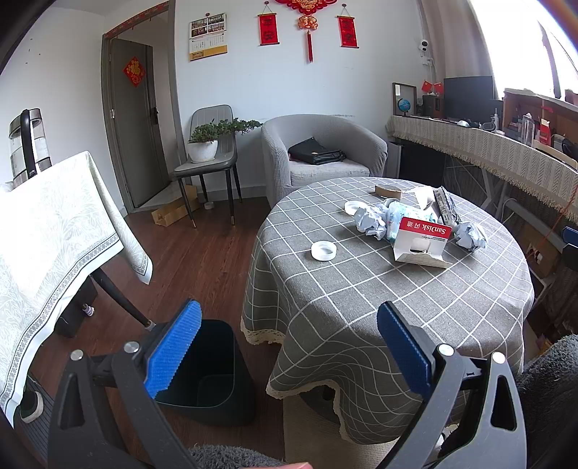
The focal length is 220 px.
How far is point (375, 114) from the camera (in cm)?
151.2
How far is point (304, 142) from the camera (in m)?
1.49
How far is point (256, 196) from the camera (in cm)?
186.8
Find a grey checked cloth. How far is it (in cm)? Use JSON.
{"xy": [361, 289], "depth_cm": 21.8}
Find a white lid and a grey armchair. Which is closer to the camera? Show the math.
White lid: pixel (324, 250), depth ~ 28.1 cm
Grey armchair: pixel (328, 127), depth ~ 145.1 cm
Depths: 28.1 < 145.1
Closer to the camera: white lid
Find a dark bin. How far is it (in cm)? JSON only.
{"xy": [212, 375], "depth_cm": 59.4}
